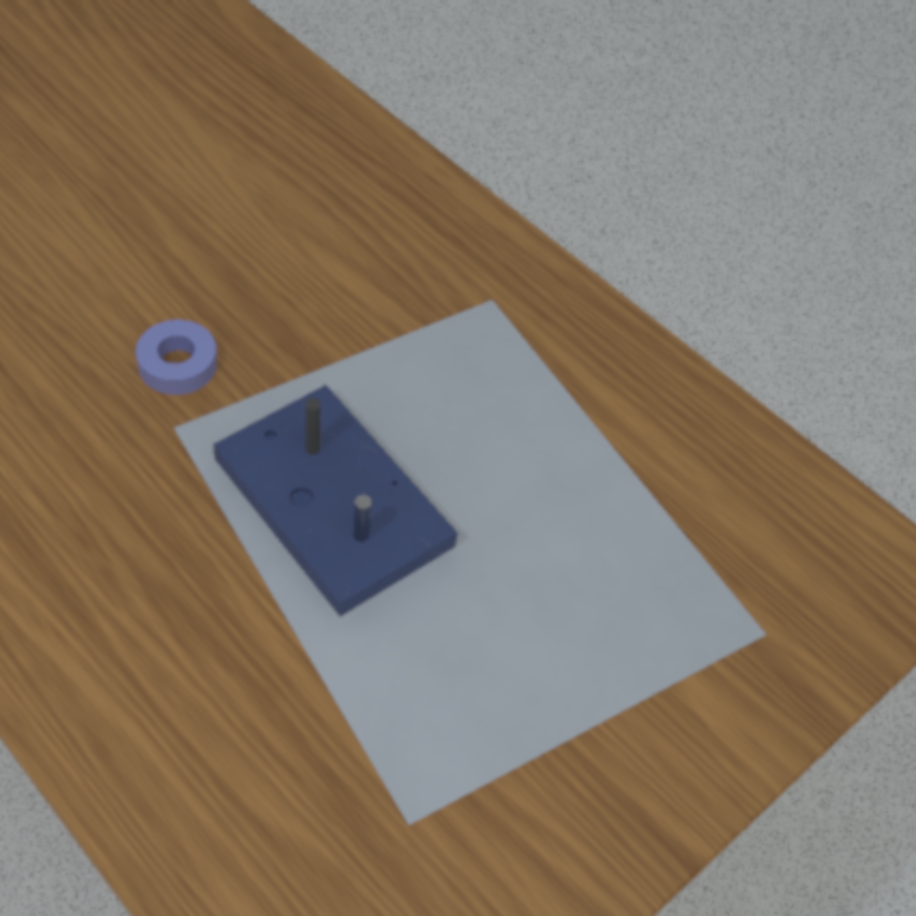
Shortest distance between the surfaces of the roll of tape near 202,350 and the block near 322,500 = 0.07 meters
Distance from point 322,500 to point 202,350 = 0.19 meters
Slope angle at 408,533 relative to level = 0 degrees
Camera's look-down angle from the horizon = 53 degrees
